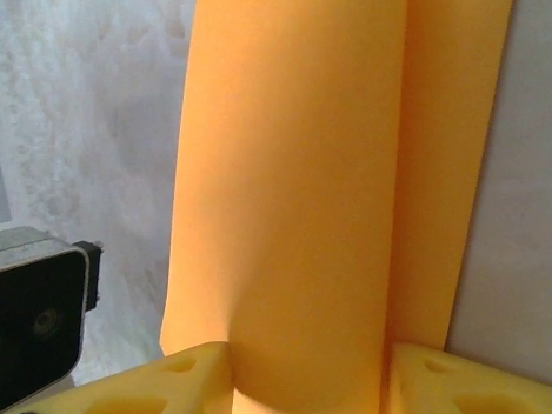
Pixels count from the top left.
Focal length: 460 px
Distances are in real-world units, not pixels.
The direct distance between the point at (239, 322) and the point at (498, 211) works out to five centimetres.
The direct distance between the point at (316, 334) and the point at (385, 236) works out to two centimetres.
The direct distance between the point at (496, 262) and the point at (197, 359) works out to five centimetres.
